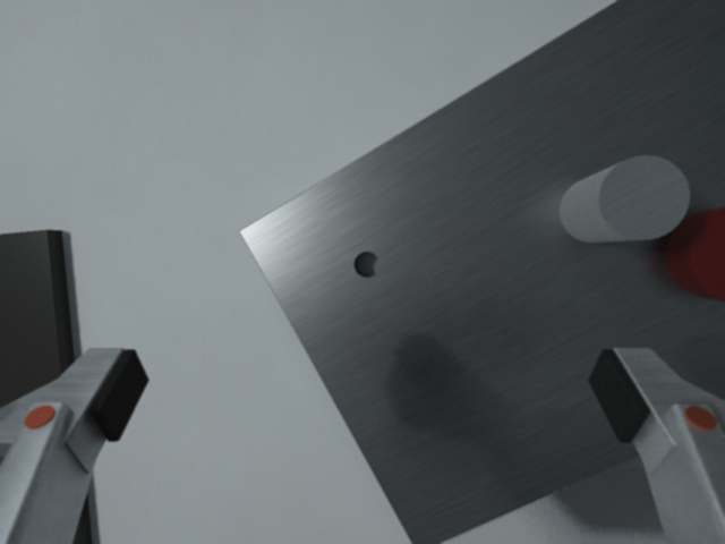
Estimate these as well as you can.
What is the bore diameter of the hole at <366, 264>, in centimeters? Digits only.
1.0
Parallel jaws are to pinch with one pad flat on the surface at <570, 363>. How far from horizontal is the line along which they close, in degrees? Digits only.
90
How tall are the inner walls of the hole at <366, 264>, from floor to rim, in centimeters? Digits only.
1.0
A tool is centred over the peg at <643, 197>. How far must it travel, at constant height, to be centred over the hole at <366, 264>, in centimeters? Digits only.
8.7
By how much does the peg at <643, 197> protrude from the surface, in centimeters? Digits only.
3.7
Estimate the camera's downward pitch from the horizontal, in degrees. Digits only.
81
